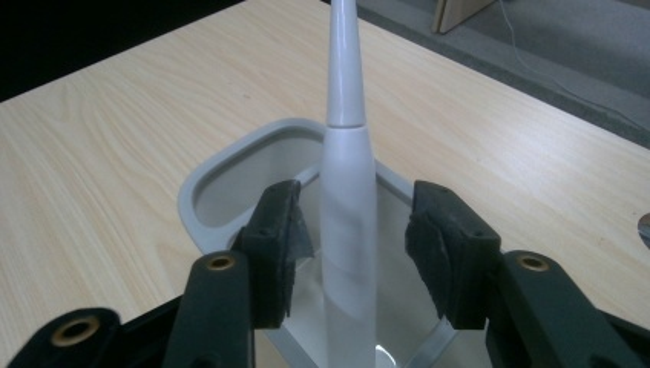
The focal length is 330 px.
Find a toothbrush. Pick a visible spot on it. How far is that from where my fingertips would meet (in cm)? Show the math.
Where the fingertips would meet: pixel (350, 203), depth ≈ 11.2 cm
Toothbrush: pixel (347, 223), depth ≈ 10.6 cm
Ahead = object depth − fingertip depth = 10.6 − 11.2 = -0.6 cm
Right of the fingertips ≈ -0.2 cm
Down from the fingertips ≈ 0.6 cm
Distance = √(ahead² + right² + down²) = √((-0.6)² + (-0.2)² + 0.6²) = 0.9 cm
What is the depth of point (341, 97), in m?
0.097
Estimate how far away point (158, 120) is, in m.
0.327
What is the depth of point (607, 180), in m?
0.272
